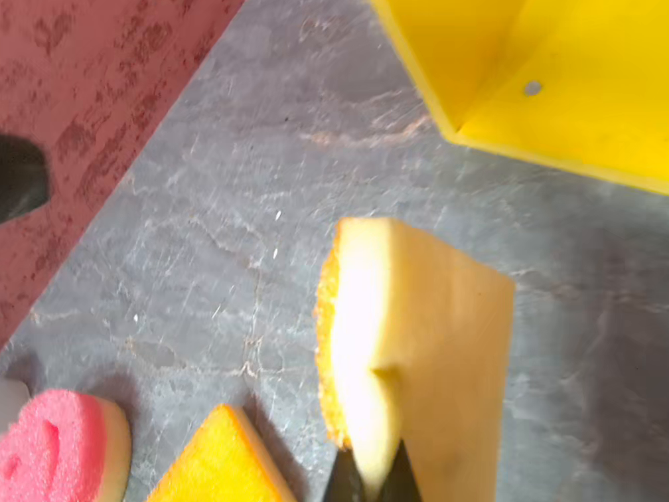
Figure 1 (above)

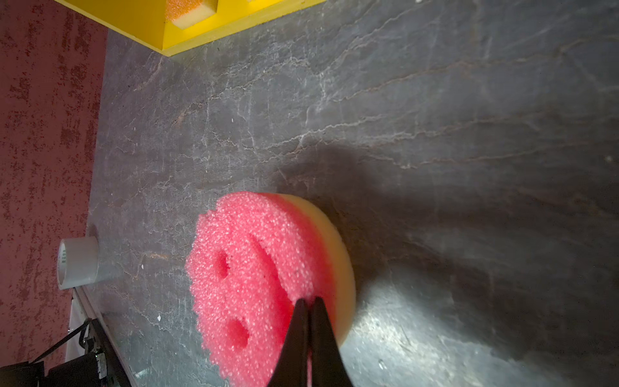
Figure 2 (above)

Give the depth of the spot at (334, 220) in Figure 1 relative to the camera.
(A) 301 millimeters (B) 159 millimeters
A
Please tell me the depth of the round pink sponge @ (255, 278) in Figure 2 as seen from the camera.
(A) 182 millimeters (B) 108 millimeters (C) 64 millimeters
B
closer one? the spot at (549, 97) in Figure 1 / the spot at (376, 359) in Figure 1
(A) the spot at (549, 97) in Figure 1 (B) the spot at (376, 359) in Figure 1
B
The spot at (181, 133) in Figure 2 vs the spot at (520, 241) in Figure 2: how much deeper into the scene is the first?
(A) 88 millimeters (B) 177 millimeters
B
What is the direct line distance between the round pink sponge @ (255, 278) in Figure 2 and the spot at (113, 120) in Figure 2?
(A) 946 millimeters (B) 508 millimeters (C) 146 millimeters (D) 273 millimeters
B
